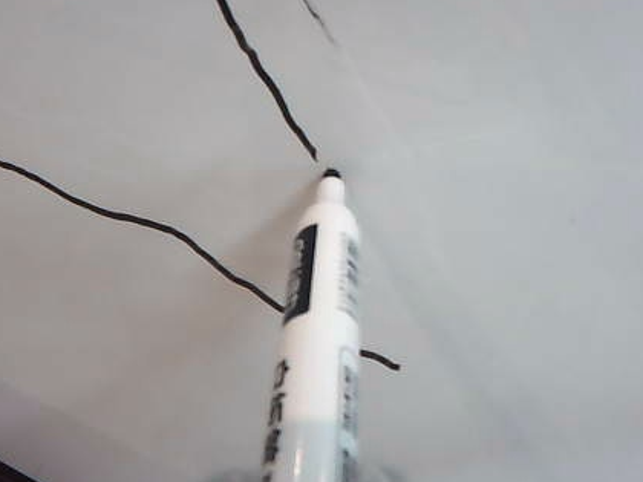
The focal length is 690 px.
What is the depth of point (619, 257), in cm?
15.7
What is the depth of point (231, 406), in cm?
23.6
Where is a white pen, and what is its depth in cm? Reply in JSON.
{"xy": [308, 449], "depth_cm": 9.9}
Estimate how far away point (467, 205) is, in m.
0.167
